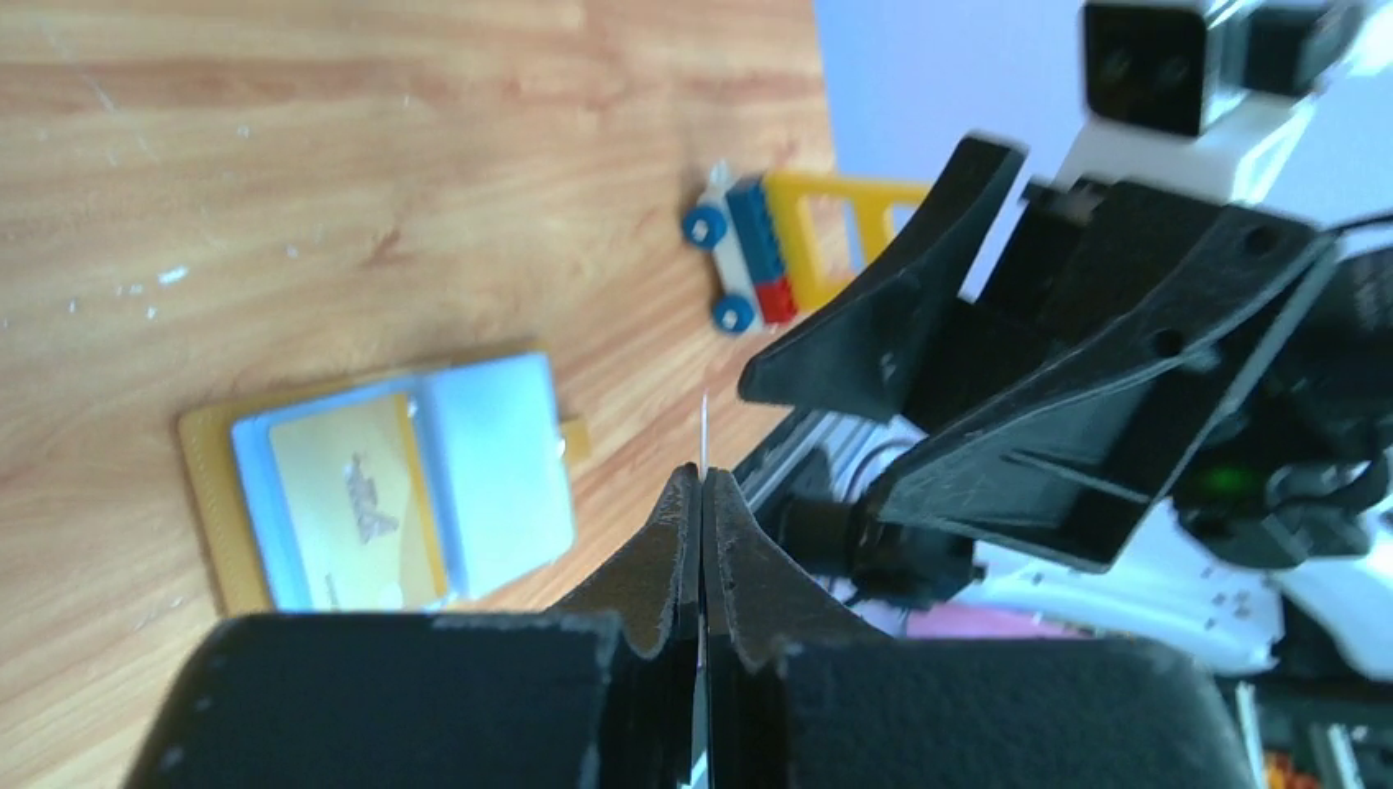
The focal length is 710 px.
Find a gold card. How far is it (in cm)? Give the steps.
Location: (345, 451)
Endpoints: (292, 526), (427, 496)
Size in the image = sqrt((427 - 292)**2 + (526 - 496)**2) = 138 px
Actual size ~ 5.0 cm
Depth = focal length * actual size / size in the image = 710 * 5.0 / 138 = 25.7 cm
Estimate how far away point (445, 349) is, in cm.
29.8
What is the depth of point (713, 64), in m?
0.487
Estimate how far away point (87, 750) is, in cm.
19.6
